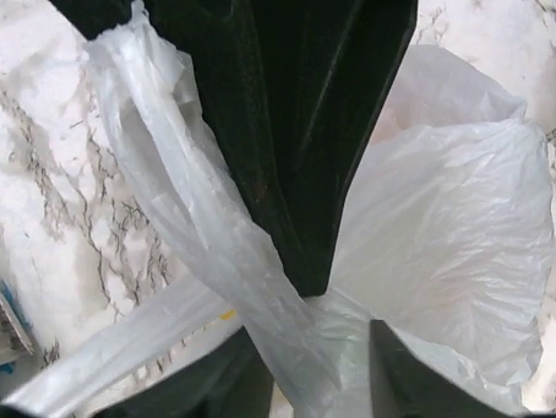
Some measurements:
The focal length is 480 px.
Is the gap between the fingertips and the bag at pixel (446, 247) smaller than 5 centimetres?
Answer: No.
